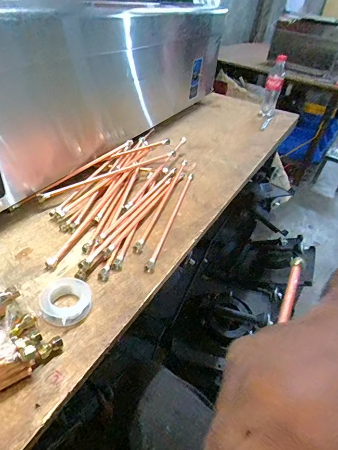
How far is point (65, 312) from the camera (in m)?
0.380
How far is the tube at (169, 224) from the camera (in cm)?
56.7
